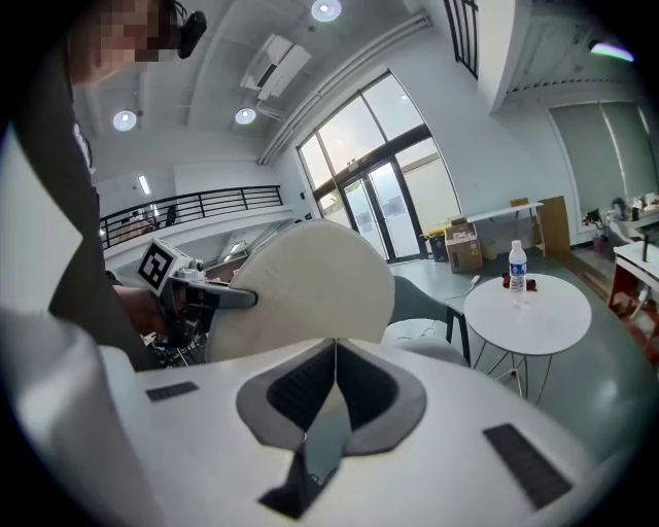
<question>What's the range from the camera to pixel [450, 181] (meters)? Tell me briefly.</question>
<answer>Approximately 2.4 m.</answer>
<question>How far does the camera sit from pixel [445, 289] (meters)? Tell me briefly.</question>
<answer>About 1.8 m from the camera.</answer>
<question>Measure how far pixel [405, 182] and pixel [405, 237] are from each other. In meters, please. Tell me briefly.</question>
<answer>About 1.2 m apart.</answer>
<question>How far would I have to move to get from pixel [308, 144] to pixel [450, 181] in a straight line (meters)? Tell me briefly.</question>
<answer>4.1 m or so.</answer>
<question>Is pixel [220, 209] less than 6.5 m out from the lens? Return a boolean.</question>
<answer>true</answer>
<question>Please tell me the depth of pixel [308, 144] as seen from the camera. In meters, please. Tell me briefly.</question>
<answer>It's roughly 4.1 m from the lens.</answer>
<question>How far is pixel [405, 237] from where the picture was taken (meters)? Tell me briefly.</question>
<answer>3.4 m from the camera.</answer>
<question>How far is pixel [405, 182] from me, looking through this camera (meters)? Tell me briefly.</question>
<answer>Its depth is about 3.0 m.</answer>
